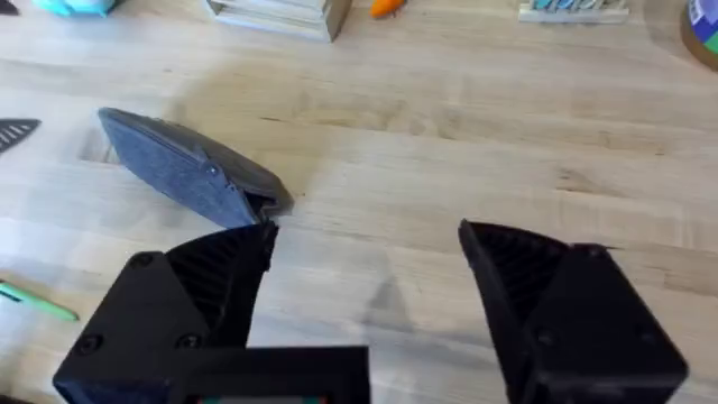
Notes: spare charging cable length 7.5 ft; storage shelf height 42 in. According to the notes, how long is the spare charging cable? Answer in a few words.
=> 7.5 ft long
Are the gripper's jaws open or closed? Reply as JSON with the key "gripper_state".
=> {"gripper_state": "open"}
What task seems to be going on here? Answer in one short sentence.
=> The gripper seems to be getting ready to pick up an item from the table.
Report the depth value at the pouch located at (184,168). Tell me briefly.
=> About 0.439 m.
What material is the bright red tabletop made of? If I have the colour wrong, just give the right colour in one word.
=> Tan
